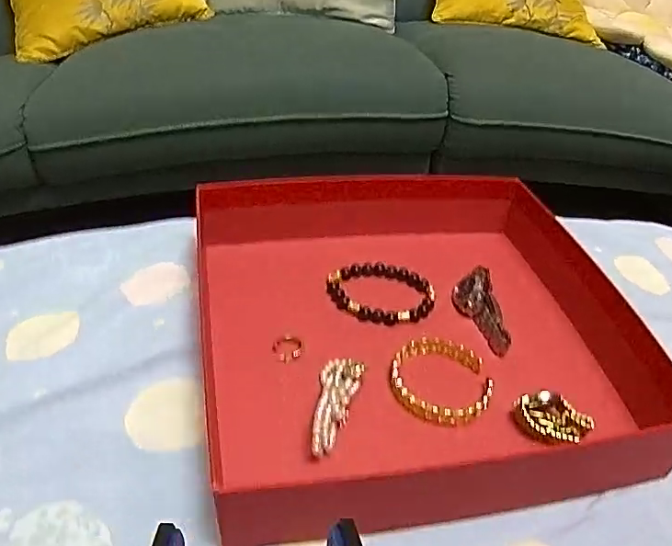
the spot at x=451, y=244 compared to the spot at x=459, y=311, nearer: The spot at x=459, y=311
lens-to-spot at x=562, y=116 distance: 0.970 m
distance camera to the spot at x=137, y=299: 0.349 m
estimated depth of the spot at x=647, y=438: 0.227 m
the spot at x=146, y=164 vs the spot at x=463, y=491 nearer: The spot at x=463, y=491
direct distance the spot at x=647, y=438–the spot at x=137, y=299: 0.302 m
